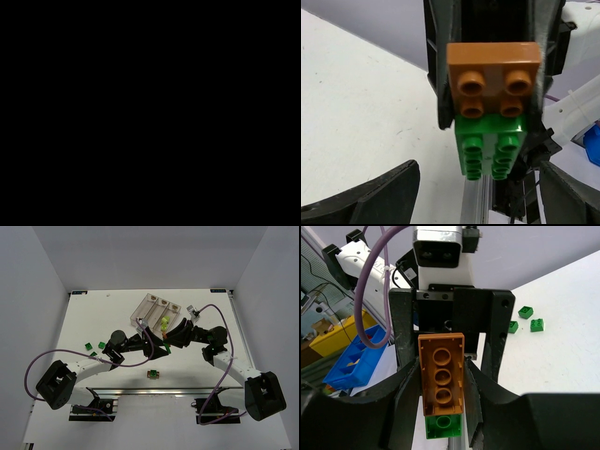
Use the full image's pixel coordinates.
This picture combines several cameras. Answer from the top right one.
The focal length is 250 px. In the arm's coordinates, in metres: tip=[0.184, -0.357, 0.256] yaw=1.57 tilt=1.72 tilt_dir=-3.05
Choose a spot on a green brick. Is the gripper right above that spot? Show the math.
Green brick: at (492, 142)
Where the gripper would land: (473, 171)
Error right in the picture ~ -0.010 m (measured parallel to the ground, though from here the point appears right of the landing spot)
Error up in the picture ~ -0.017 m (measured parallel to the ground, though from here the point appears above the landing spot)
Picture right, in the arm's axes = (cos(yaw), sin(yaw)) = (cos(1.57), sin(1.57)) = (0.001, 1.000)
Picture up, in the arm's axes = (-sin(yaw), cos(yaw)) = (-1.000, 0.001)
Move = error right * picture right + error up * picture up = -0.010 * (0.001, 1.000) + (-0.017) * (-1.000, 0.001) = (0.017, -0.010) m
New position = tip + move = (0.184, -0.357) + (0.017, -0.010) = (0.201, -0.367) m
Distance to move = sqrt(0.017**2 + (-0.010)**2) = 0.01972 m
Lined up (within 0.02 m)? 0.01972 < 0.02, so yes
